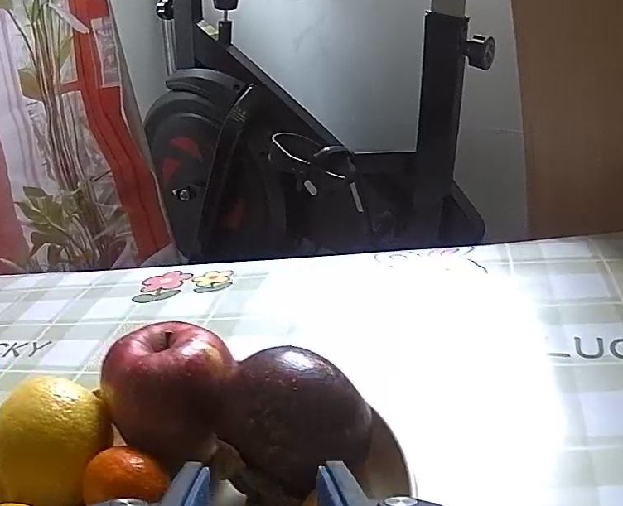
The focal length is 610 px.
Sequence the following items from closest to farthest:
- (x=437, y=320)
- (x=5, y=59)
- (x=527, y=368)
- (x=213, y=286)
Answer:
1. (x=527, y=368)
2. (x=437, y=320)
3. (x=213, y=286)
4. (x=5, y=59)

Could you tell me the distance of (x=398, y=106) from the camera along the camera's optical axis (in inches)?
50.83

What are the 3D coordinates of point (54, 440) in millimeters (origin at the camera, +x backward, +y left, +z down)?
(-221, 101, 72)

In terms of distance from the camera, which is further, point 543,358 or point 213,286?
point 213,286

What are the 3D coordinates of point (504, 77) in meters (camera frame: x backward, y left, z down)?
(-1.119, -0.370, -0.341)

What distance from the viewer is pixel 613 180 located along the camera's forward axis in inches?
19.24

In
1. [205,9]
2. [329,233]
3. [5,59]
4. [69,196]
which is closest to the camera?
[5,59]

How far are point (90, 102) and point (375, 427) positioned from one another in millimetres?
1053

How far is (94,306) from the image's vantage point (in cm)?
43.9

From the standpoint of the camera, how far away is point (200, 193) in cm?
132.7

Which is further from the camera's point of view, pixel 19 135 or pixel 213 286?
pixel 19 135

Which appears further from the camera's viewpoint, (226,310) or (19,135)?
(19,135)

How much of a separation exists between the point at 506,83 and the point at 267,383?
1.059 meters

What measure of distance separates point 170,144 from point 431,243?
62.6 cm

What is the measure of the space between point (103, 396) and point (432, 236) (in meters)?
0.837

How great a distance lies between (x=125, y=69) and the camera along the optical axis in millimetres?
1172

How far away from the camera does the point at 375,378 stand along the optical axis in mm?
304

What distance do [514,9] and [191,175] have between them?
0.943 meters

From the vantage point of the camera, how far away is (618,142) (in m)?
0.472

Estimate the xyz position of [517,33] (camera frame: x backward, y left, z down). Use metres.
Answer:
(-0.494, -0.179, -0.192)

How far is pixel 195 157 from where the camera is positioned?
130.0cm

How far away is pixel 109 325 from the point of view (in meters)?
0.408

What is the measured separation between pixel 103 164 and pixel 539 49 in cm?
88.4
